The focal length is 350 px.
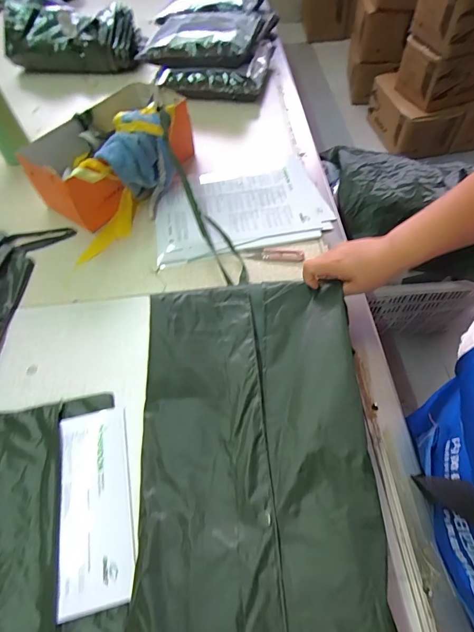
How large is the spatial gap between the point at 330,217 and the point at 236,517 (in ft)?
1.70

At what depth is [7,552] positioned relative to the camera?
1.288 ft

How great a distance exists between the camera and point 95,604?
1.206ft

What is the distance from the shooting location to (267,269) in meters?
0.60

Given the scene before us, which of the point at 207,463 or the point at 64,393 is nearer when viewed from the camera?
the point at 207,463

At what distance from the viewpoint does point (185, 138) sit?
2.497ft

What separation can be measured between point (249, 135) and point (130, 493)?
78.9cm

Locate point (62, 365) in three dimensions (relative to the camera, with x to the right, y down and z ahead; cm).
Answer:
(-25.8, 7.3, 52.6)

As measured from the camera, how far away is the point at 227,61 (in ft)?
2.76

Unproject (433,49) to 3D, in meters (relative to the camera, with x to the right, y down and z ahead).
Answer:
(1.130, -1.533, 2.040)

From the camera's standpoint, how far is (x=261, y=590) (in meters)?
0.30

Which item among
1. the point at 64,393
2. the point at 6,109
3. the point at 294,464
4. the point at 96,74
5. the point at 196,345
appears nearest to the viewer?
the point at 294,464

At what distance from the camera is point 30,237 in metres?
0.66

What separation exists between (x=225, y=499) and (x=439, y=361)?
1309 mm

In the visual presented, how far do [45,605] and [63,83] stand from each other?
1211 mm

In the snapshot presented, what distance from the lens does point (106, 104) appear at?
688 millimetres

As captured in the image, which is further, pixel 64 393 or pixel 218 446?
pixel 64 393

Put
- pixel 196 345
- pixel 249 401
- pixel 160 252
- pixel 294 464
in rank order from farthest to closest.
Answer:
pixel 160 252 > pixel 196 345 > pixel 249 401 > pixel 294 464

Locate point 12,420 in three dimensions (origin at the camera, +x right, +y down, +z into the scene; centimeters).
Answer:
(-30.0, 13.9, 47.5)

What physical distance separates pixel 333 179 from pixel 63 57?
0.88 m

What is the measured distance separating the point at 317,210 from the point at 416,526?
514mm

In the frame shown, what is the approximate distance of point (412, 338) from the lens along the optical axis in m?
1.40
